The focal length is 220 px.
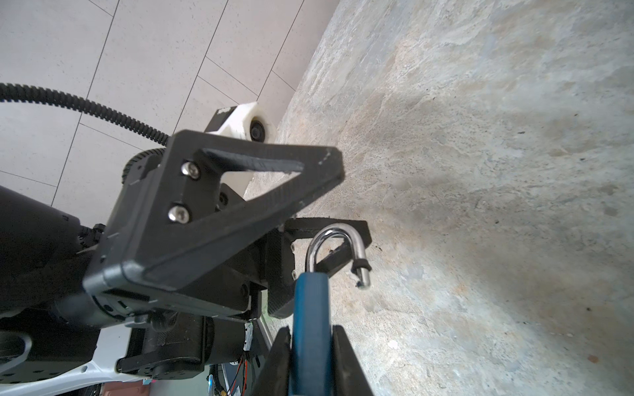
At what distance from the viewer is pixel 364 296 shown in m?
0.234

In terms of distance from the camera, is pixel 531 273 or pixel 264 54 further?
pixel 264 54

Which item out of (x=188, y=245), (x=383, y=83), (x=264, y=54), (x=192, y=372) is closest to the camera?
(x=188, y=245)

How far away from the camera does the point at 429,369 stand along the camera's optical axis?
0.177 metres

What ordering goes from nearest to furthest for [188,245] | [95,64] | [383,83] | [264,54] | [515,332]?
[188,245], [515,332], [383,83], [95,64], [264,54]

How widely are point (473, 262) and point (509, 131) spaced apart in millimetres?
105

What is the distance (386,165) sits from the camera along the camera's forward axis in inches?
10.18

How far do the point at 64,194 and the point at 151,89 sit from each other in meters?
0.245

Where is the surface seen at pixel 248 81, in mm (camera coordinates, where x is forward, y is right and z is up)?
(486, -125, 271)

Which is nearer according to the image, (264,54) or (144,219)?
(144,219)

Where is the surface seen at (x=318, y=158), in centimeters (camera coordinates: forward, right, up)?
(8.8, 0.5, 2.0)

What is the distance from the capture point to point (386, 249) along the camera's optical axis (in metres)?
0.230

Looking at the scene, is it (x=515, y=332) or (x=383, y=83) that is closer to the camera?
(x=515, y=332)

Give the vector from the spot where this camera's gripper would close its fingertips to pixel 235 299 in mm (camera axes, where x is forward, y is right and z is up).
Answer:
(28, -38, 6)

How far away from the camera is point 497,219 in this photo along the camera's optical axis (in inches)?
6.79

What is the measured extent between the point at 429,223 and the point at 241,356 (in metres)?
0.305

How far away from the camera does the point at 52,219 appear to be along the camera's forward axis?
12.2 centimetres

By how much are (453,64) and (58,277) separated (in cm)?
35.8

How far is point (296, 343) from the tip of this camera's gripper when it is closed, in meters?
0.016

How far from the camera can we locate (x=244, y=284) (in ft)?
0.431

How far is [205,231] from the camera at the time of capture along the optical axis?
7.9 cm

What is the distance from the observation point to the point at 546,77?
175 mm

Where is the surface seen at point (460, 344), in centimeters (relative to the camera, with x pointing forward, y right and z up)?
(16.7, 11.7, -9.2)

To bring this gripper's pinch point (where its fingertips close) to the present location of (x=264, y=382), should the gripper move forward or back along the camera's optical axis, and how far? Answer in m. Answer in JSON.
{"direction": "back", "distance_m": 0.032}

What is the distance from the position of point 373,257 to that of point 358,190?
82mm

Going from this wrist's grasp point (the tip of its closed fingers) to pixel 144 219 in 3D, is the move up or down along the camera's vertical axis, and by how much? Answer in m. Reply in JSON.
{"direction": "up", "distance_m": 0.048}
